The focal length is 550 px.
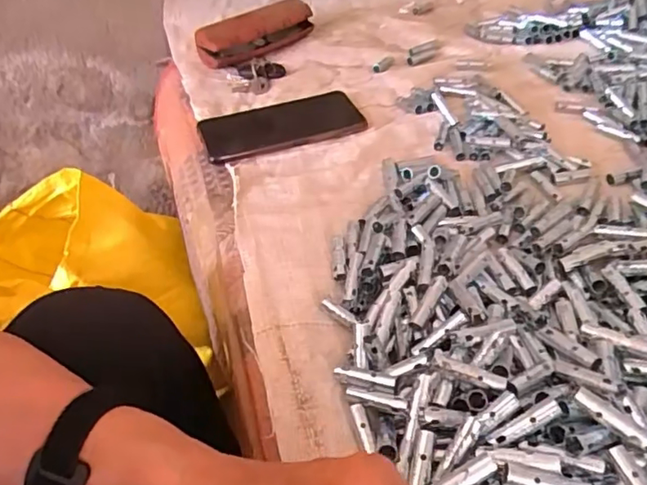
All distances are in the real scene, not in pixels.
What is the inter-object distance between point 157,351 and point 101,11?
1.688 feet

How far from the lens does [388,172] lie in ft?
1.654

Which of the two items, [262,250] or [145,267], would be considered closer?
[262,250]

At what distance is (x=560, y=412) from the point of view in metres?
0.285

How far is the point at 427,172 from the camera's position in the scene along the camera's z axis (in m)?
0.481

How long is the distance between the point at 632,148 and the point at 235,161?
0.382m

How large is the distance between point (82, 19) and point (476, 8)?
552mm

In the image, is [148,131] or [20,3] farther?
[148,131]

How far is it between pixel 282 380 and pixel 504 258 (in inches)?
7.57

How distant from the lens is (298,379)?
33.9 cm

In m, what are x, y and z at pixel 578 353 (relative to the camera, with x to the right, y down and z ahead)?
(0.154, 0.067, 0.332)

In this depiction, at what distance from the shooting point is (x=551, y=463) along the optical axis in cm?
27.6

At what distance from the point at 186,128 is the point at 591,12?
0.521 meters

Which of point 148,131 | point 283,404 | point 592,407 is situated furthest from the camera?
point 148,131

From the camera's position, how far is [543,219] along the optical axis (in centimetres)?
44.6

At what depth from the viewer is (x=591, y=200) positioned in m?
0.470

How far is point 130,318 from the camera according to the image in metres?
0.405

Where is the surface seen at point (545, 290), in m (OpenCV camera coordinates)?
(0.158, 0.034, 0.391)

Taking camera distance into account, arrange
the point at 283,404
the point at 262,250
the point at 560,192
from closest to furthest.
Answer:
the point at 283,404 → the point at 262,250 → the point at 560,192

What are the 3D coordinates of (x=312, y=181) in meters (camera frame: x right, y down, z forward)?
(-0.010, -0.054, 0.488)

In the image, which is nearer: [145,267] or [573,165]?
[573,165]

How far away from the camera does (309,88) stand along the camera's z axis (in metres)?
0.639

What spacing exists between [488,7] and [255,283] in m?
0.634
